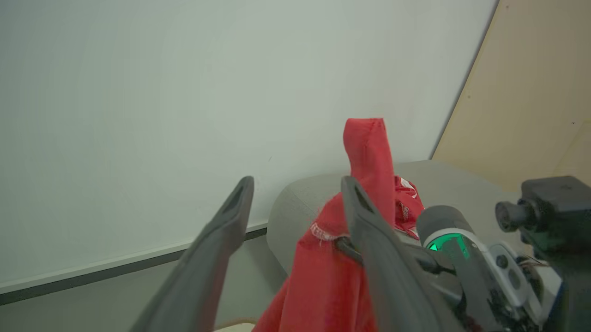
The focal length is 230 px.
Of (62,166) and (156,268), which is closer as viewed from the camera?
(62,166)

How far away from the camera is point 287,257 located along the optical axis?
0.625 meters

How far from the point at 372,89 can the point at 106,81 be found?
2.886 ft

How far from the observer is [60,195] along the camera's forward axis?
490 mm

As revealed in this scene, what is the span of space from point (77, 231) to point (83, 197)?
104 millimetres

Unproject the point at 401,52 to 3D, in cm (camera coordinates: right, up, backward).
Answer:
(44.0, 52.3, -91.8)

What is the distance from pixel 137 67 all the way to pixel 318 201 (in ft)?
1.774

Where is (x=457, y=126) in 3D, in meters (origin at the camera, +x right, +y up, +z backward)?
(0.907, 0.284, -1.235)

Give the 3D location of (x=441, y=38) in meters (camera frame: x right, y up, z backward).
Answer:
(0.685, 0.660, -1.021)

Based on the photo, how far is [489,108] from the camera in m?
1.112

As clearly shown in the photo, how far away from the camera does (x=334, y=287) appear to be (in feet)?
0.468

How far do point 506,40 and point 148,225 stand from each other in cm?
171.3

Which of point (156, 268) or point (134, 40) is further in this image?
point (156, 268)

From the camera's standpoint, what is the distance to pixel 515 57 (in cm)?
99.1

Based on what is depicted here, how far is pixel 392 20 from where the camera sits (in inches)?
31.90

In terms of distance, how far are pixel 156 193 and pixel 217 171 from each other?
0.588ft

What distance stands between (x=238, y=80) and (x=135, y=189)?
15.99 inches

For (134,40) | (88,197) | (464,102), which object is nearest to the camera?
(134,40)

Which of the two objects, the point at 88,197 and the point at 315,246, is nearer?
the point at 315,246

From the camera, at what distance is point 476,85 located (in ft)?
3.760

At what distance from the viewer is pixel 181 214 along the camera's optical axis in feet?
2.272

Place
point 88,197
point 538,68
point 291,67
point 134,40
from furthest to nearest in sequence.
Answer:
point 538,68 > point 291,67 > point 88,197 > point 134,40

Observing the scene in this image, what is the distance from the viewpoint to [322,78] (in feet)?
2.514
